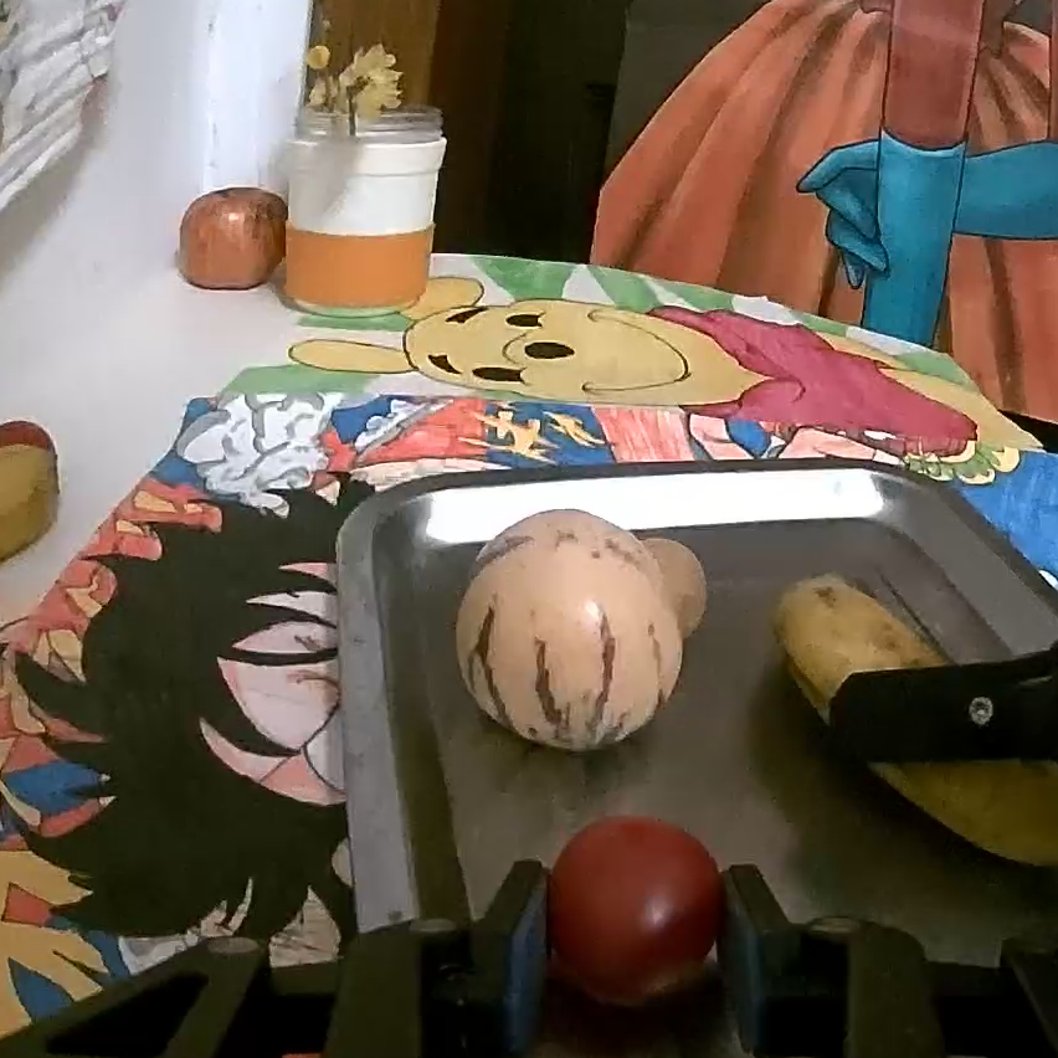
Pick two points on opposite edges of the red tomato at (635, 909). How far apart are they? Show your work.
True size ≈ 3.0 cm
Endpoints: (635, 816), (635, 1007)
Apparent size = 1007 - 816 = 191 px
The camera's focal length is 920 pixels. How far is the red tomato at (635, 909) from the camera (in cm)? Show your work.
Depth = focal length · true size / apparent size = 920 · 3.0 / 191 = 14.5 cm
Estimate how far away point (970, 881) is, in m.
0.19
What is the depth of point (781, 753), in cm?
21.3
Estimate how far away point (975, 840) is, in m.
0.18
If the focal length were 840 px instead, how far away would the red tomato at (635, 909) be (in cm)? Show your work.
Depth = focal length · true size / apparent size = 840 · 3.0 / 191 = 13.2 cm
